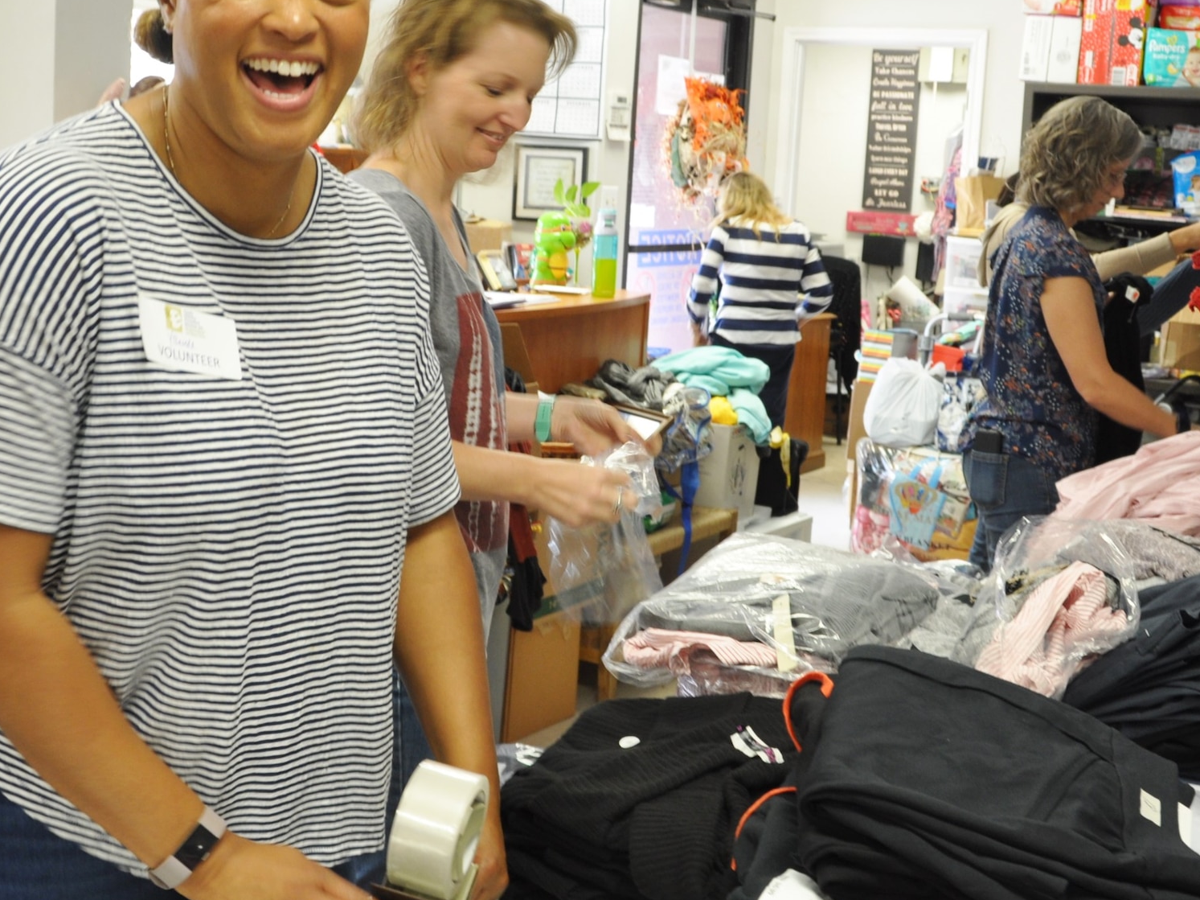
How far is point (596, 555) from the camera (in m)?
2.945
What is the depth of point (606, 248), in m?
4.672
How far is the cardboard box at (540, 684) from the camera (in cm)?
407.0
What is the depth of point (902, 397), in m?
4.949
